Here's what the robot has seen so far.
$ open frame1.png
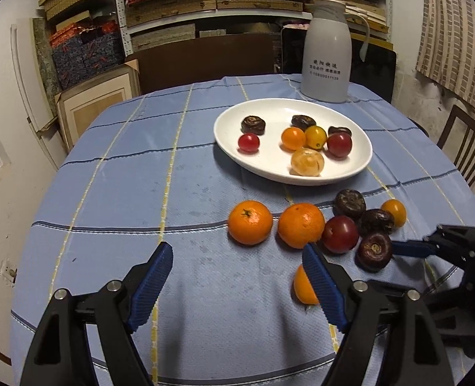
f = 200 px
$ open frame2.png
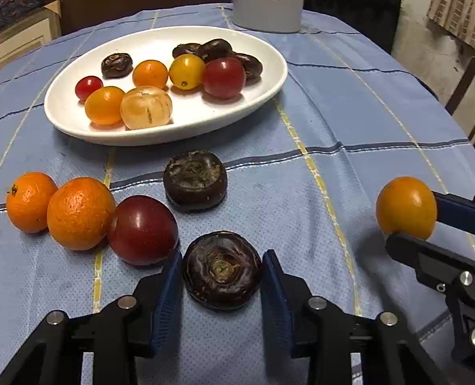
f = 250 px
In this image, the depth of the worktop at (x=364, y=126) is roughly 22.3cm.
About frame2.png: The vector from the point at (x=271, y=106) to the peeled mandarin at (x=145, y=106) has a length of 12.4cm.
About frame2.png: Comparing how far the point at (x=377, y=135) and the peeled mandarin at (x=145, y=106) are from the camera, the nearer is the peeled mandarin at (x=145, y=106).
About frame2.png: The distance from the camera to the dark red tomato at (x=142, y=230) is 11.4cm.
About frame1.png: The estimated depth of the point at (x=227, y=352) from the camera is 13.0cm.
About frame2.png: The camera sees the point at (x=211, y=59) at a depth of 22.3cm.
